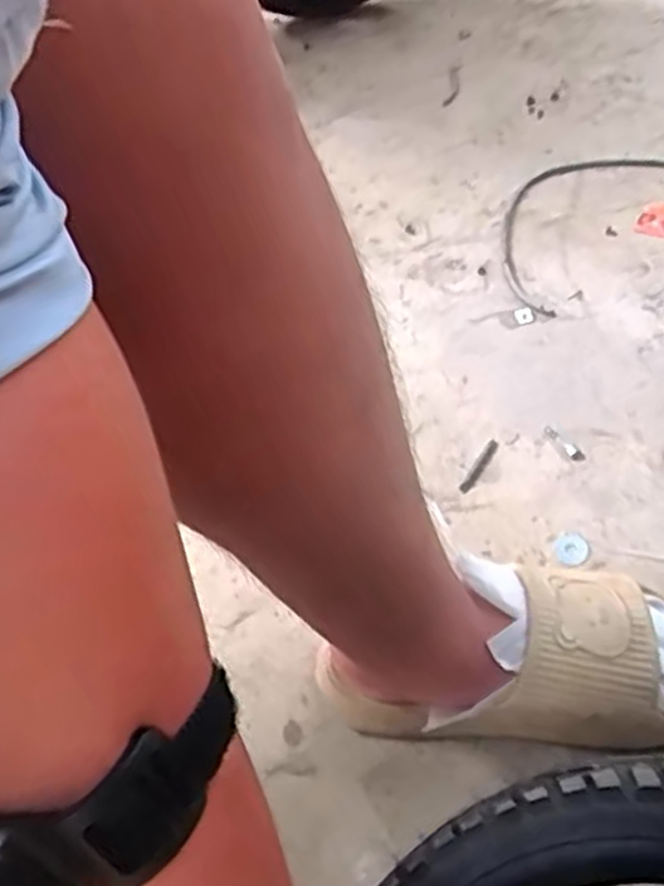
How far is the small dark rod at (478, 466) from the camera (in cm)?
75.1
